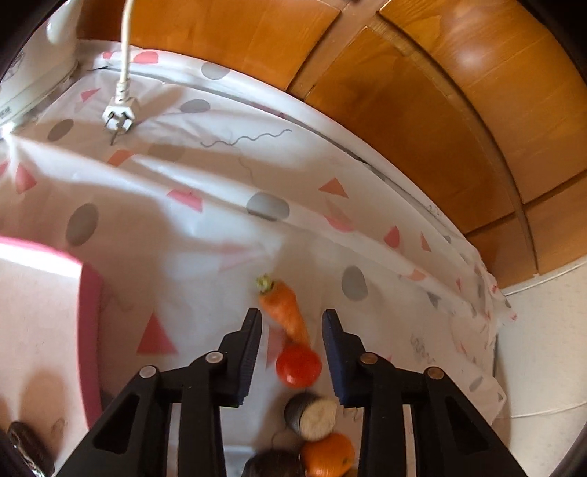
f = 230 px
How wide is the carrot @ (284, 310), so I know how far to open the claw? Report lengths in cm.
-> 2.0cm
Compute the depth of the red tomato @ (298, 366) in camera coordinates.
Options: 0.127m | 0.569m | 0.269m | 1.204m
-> 0.127m
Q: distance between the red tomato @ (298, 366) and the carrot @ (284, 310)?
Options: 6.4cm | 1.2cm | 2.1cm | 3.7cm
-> 3.7cm
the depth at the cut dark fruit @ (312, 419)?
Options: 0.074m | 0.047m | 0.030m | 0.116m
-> 0.116m
